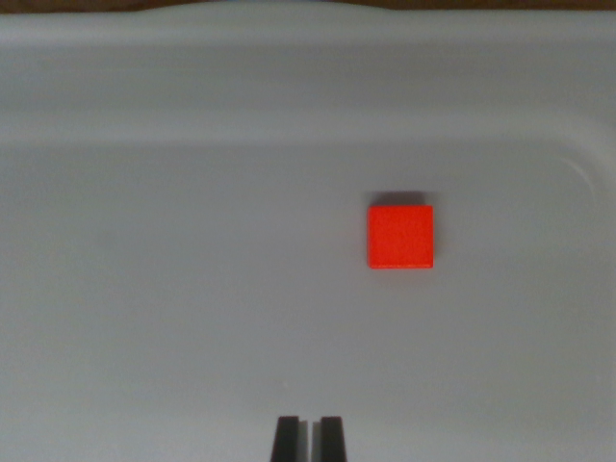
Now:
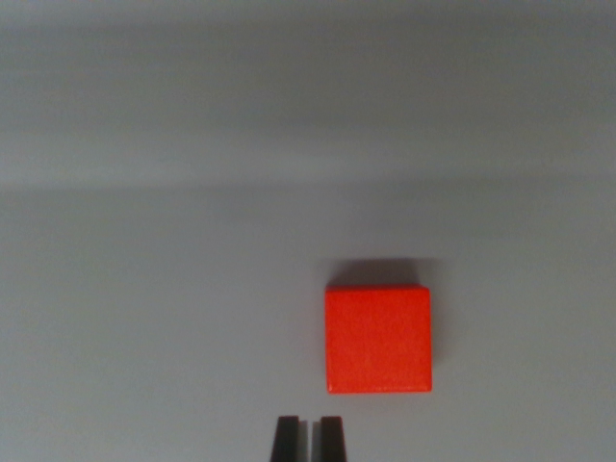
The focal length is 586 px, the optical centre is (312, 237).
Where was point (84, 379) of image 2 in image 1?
[218, 263]
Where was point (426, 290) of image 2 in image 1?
[431, 207]
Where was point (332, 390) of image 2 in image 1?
[373, 265]
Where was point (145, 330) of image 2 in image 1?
[256, 233]
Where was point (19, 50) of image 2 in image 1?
[182, 60]
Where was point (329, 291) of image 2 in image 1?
[371, 208]
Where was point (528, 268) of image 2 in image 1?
[493, 197]
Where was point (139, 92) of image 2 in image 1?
[254, 87]
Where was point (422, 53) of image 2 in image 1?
[428, 64]
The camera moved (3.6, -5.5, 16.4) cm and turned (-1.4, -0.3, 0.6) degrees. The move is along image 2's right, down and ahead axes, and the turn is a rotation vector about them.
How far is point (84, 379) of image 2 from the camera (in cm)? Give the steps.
In image 1: (218, 263)
Lens distortion: small
Corrected for the turn = (218, 263) rotated by (1.4, 0.3, -0.6) degrees = (221, 250)
Shift in x = 221 - 84 = 137 px
Pixels from centre = 221 - 312 = -91 px
Depth = (focal length × move right - pixels from centre × move ahead) / shift = (586 × 3.6 - (-91) × 16.4) / 137 = (2109.6 - (-1492.4)) / 137 = 3602 / 137 = 26.3 cm
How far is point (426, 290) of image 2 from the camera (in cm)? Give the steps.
In image 1: (431, 207)
Lens distortion: small
Corrected for the turn = (431, 207) rotated by (1.4, 0.3, -0.6) degrees = (434, 191)
Shift in y = 191 - 290 = -99 px
Pixels from centre = 191 - 237 = -46 px
Depth = (focal length × move down - pixels from centre × move ahead) / shift = (586 × (-5.5) - (-46) × 16.4) / (-99) = (-3223 - (-754.4)) / (-99) = -2468.6 / (-99) = 24.9 cm
